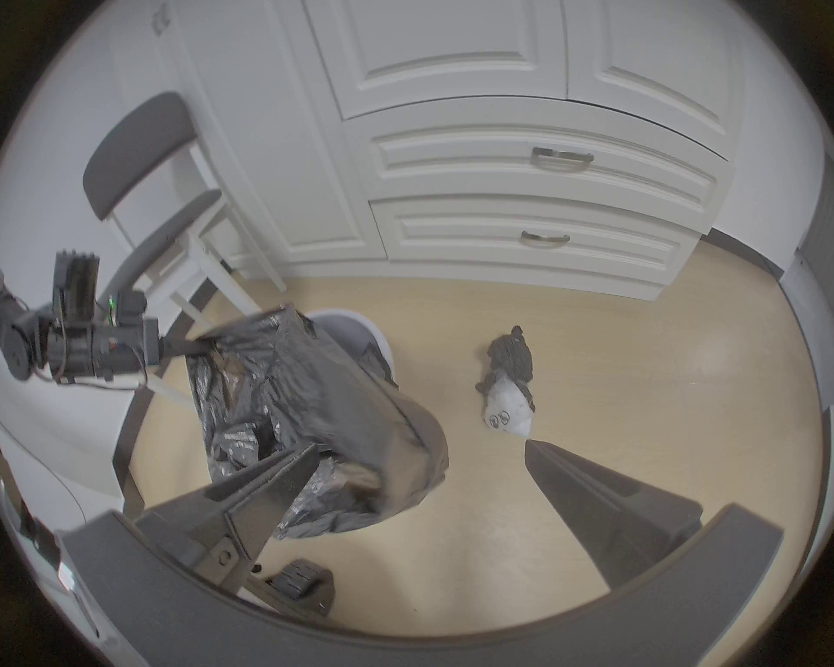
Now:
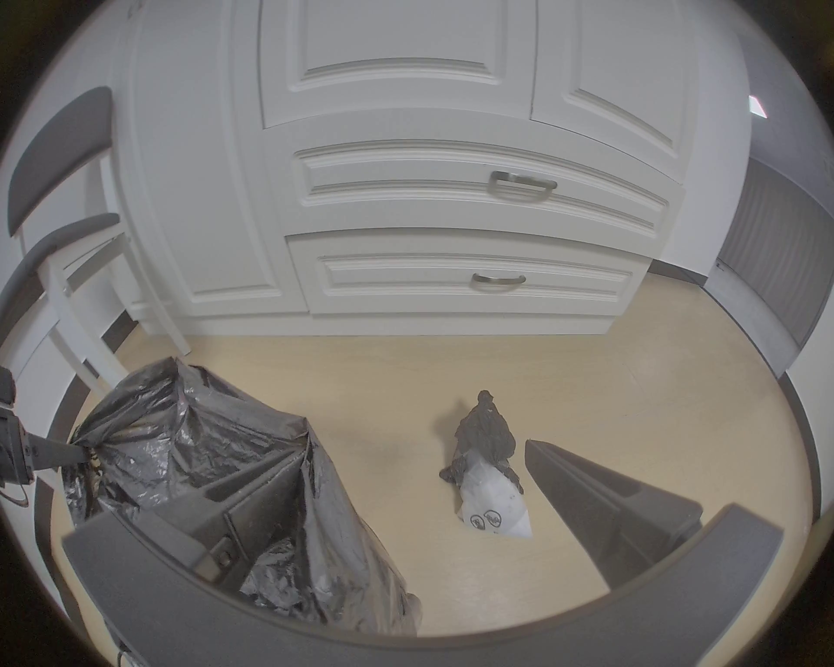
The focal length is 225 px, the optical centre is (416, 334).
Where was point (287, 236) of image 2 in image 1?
[369, 200]
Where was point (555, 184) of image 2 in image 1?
[592, 156]
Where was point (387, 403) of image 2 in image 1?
[444, 331]
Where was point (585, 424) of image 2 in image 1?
[606, 375]
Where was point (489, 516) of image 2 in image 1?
[502, 415]
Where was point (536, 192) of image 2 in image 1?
[575, 164]
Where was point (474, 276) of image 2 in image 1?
[524, 233]
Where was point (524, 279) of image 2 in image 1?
[569, 238]
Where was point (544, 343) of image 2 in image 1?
[588, 299]
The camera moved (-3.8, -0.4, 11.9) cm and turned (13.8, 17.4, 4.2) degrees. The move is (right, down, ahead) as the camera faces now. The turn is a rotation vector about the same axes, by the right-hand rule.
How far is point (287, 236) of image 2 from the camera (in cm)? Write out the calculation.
Match in image 1: (369, 200)
Lens distortion: too large to triangulate
Depth by eye ≈ 34.9 cm
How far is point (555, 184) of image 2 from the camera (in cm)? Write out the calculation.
Match in image 1: (592, 156)
Lens distortion: too large to triangulate
Depth by eye ≈ 27.6 cm
